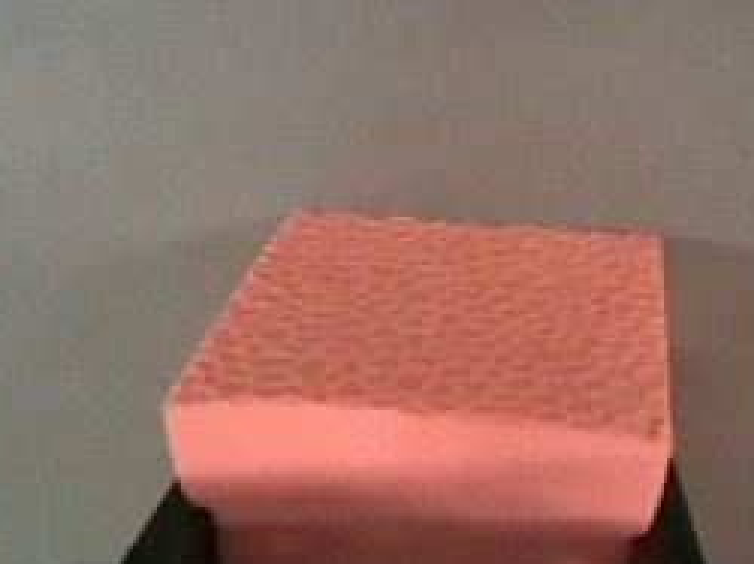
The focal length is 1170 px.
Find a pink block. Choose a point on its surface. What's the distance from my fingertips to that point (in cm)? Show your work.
Where the fingertips would meet: at (430, 551), depth: about 16.4 cm
Pink block: at (417, 420), depth: about 12.9 cm
Ahead = object depth - fingertip depth = 12.9 - 16.4 = -3.5 cm
Right of the fingertips: about 0.1 cm
Down from the fingertips: about -2.8 cm
Straight-line distance = sqrt(ahead^2 + right^2 + down^2) = sqrt((-3.5)^2 + 0.1^2 + (-2.8)^2) = 4.5 cm
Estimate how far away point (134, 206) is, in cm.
18.6
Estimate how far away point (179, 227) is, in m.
0.19
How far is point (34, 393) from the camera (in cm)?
20.2
